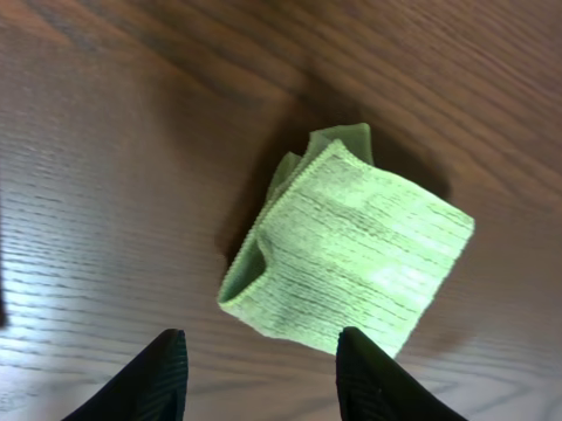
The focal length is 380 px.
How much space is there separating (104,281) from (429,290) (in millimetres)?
205

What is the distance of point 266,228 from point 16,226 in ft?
0.430

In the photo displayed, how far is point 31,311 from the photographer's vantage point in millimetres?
198

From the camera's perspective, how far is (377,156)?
27.0 cm

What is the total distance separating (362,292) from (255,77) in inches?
5.84

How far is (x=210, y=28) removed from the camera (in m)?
0.206

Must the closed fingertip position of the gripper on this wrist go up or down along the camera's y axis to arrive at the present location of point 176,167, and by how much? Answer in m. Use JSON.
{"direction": "up", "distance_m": 0.058}

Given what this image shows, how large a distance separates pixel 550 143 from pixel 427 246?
0.628ft

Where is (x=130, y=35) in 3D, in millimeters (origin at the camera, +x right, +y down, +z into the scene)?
(-78, -91, 191)

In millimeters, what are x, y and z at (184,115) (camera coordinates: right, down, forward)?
(-55, -54, 211)

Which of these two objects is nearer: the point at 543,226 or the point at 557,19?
the point at 557,19

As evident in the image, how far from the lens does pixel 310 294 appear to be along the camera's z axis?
23.0cm

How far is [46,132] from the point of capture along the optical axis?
18.4 centimetres

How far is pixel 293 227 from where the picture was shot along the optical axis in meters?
0.213

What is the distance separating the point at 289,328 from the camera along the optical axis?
0.722 ft

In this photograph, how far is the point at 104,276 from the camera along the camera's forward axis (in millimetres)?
211

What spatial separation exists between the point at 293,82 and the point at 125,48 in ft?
0.319

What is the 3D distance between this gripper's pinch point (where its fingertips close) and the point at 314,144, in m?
0.129

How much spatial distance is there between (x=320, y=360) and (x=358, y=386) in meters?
0.238

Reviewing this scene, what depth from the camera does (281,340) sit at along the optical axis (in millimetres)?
270

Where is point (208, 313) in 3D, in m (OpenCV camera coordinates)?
(-0.047, 0.067, 0.243)

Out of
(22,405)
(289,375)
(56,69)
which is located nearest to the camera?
(56,69)

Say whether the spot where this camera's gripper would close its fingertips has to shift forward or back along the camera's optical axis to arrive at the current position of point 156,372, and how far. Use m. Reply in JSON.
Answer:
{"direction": "back", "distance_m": 0.020}

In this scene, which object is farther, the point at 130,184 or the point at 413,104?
the point at 413,104

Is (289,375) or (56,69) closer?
(56,69)

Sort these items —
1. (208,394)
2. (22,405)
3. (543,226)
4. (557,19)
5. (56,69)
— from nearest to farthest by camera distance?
(56,69), (22,405), (208,394), (557,19), (543,226)

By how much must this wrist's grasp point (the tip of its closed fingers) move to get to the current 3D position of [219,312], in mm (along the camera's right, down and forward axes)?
(-33, 33, 151)
